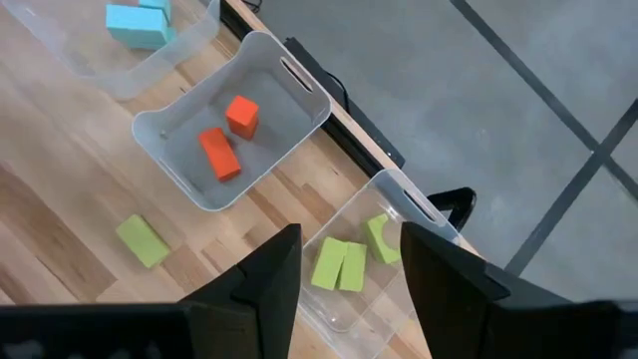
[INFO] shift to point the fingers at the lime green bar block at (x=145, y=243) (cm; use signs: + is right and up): -23.0, -15.3
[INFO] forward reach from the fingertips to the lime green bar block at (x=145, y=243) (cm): 24.0
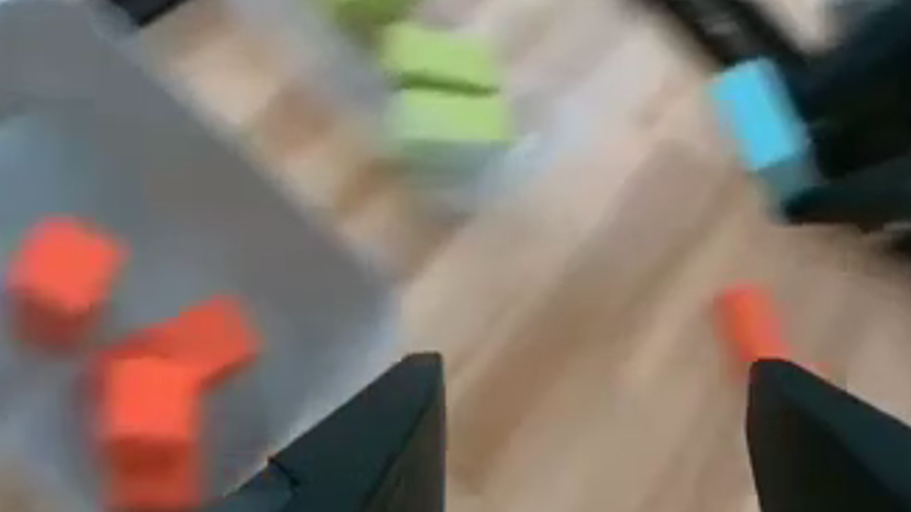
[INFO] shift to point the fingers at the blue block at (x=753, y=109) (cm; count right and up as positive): 5.3, 0.2
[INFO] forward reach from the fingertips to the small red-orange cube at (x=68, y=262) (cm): 20.4
